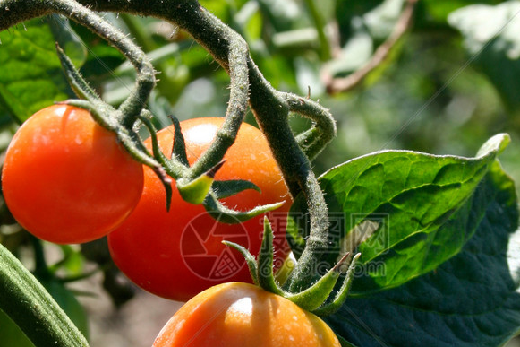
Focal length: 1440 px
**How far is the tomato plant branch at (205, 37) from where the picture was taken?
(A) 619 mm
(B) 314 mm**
(B)

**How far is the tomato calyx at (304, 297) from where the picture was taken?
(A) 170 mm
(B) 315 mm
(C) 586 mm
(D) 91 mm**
(B)

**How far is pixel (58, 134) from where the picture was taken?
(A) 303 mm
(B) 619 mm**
(A)

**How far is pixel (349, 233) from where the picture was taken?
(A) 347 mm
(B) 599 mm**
(A)

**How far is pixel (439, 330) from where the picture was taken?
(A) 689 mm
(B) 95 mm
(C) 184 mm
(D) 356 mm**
(D)

